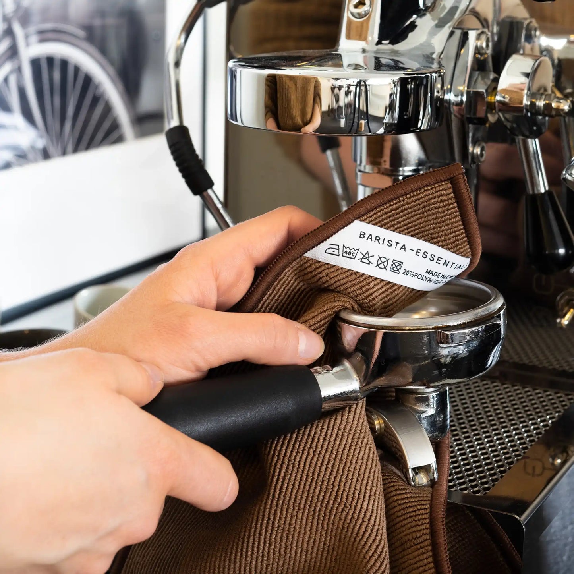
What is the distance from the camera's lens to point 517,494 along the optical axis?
0.98ft

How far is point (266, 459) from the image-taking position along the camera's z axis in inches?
10.2

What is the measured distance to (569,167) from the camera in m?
0.31

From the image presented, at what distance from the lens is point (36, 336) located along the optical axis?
1.52 feet

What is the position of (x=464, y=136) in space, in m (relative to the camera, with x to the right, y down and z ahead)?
(0.09, -0.07, 0.36)

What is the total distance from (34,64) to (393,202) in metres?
0.61

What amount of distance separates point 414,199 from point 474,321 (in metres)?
0.05

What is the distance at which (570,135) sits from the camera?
0.38m

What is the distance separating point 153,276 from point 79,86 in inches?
23.7

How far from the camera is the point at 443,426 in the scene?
0.29m

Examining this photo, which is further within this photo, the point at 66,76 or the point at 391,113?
the point at 66,76

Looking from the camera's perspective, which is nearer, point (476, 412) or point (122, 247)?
point (476, 412)

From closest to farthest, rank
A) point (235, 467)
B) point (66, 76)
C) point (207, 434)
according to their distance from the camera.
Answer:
point (207, 434) < point (235, 467) < point (66, 76)

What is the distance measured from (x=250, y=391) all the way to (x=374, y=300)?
0.21 feet

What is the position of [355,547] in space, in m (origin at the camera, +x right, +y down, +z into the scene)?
(0.02, 0.09, 0.25)

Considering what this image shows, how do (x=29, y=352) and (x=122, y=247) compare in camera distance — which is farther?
(x=122, y=247)

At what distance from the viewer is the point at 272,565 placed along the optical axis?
0.83ft

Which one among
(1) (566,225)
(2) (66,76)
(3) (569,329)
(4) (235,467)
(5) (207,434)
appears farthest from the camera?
(2) (66,76)

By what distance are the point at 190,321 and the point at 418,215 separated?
3.6 inches

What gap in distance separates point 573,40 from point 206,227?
0.71 m

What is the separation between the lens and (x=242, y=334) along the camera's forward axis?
0.85 feet

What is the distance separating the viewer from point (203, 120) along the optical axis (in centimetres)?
100

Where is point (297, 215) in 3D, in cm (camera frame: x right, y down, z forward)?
(0, -3, 31)
